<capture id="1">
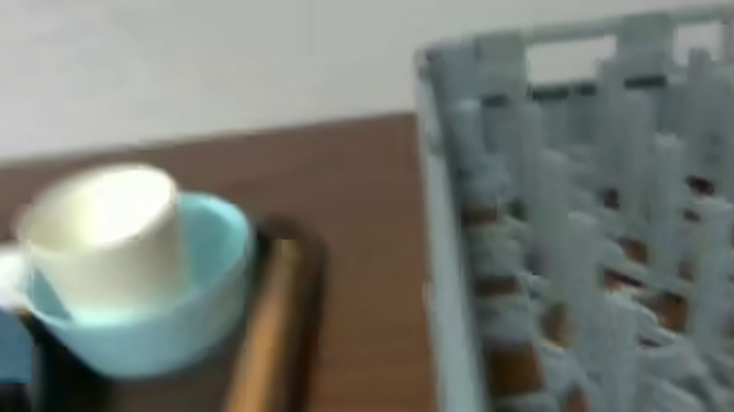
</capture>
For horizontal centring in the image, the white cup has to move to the right.
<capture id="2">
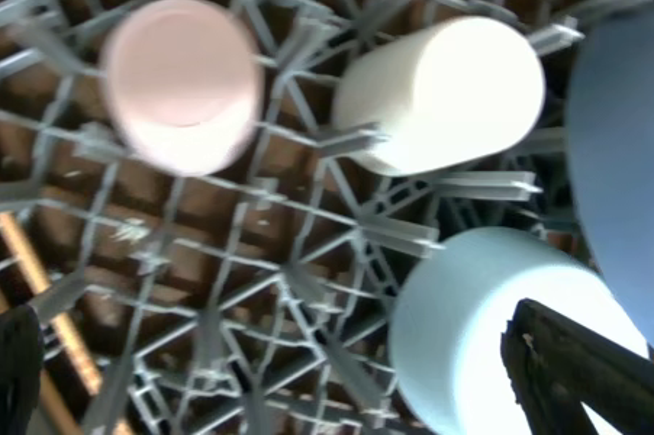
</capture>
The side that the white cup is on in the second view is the right.
